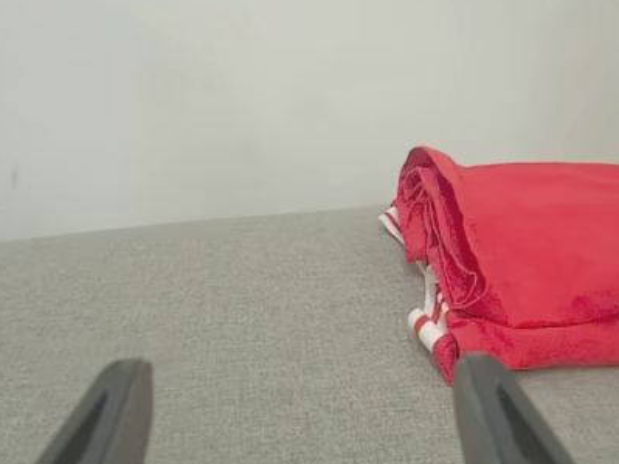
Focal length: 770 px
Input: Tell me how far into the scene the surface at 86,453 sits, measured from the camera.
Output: 0.088m
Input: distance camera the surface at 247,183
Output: 0.625m
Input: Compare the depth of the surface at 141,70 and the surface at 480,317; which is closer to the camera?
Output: the surface at 480,317
